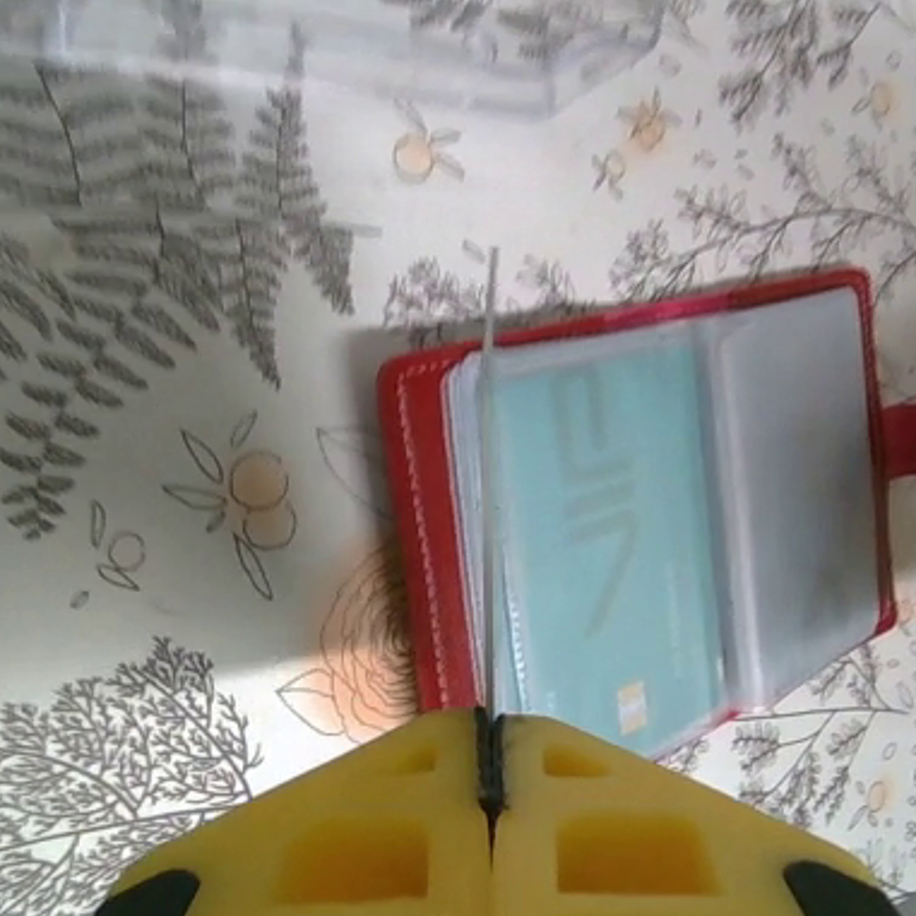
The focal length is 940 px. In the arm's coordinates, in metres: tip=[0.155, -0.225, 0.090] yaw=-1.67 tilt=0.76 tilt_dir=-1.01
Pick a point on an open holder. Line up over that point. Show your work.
Open holder: pixel (657, 527)
Where the gripper would land: (207, 623)
Error right in the picture ≈ 0.096 m
Error up in the picture ≈ 0.009 m
Picture right, in the arm's axes = (cos(yaw), sin(yaw)) = (cos(-1.67), sin(-1.67)) = (-0.099, -0.995)
Picture up, in the arm's axes = (-sin(yaw), cos(yaw)) = (0.995, -0.099)
Move = error right × picture right + error up × picture up = 0.096 × (-0.099, -0.995) + 0.009 × (0.995, -0.099) = (-0.001, -0.096) m
Target = tip + move = (0.155, -0.225) + (-0.001, -0.096) = (0.154, -0.321) m
Distance to move = √((-0.001)² + (-0.096)²) = 0.096 m
Lined up before the move (within 0.02 m)? 0.096 ≥ 0.02, so no
